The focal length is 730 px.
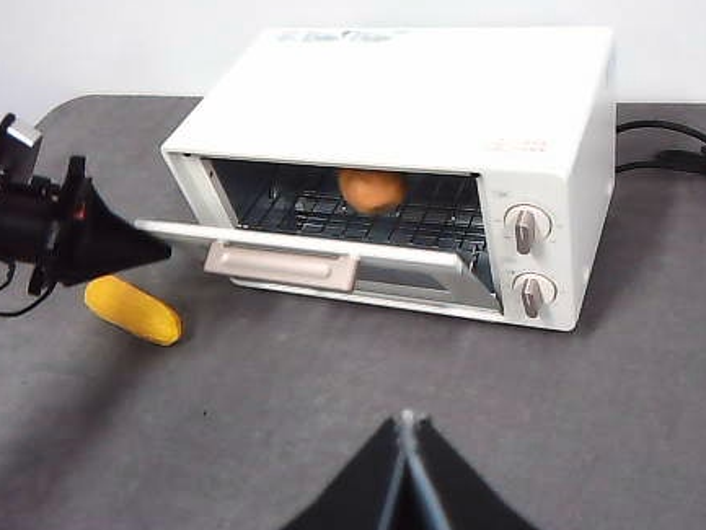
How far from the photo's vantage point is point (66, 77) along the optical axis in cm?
121.4

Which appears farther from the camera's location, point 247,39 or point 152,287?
point 247,39

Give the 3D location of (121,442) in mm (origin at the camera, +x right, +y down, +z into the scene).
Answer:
(-216, 167, 704)

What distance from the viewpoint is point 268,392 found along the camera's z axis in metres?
0.704

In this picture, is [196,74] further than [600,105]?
Yes

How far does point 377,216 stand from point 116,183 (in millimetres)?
454

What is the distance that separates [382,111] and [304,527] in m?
0.560

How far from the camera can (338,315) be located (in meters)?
0.755

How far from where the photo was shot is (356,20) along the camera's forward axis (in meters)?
0.955

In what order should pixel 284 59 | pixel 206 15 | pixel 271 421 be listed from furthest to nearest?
1. pixel 206 15
2. pixel 284 59
3. pixel 271 421

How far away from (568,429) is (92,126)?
2.841 feet

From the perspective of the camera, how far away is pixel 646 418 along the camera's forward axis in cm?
58.7

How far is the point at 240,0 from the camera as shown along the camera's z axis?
0.997 m

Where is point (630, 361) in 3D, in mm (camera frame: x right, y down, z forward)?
(244, 85, 630)

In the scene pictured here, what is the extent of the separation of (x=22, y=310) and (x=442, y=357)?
19.34 inches

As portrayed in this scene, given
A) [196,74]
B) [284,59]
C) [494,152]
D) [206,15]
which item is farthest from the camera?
[196,74]

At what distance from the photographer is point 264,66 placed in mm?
729

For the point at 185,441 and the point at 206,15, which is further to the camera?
the point at 206,15

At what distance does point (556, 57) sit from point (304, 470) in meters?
0.414

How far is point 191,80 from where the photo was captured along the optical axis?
3.709ft

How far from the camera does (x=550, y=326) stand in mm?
640

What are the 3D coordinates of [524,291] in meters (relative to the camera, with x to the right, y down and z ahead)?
(0.143, 0.022, 0.602)

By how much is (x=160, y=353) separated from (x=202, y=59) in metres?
0.500
